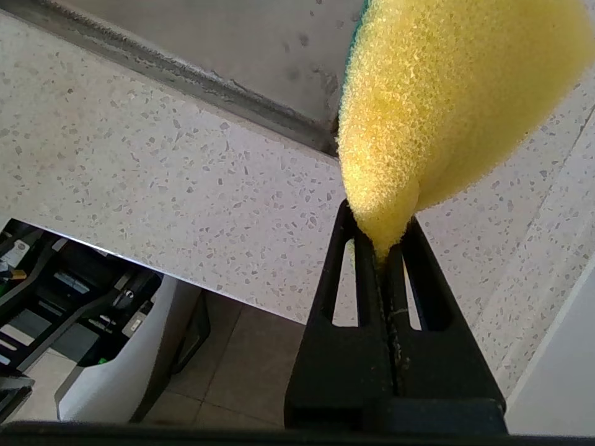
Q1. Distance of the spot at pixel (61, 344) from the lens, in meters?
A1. 1.046

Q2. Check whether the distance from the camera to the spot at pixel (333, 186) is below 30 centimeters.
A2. Yes.

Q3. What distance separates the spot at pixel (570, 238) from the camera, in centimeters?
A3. 20.9

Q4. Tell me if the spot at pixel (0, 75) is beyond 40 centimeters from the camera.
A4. No.

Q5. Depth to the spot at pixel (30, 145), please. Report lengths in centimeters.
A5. 23.6

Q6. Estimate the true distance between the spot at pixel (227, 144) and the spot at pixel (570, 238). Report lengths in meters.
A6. 0.200

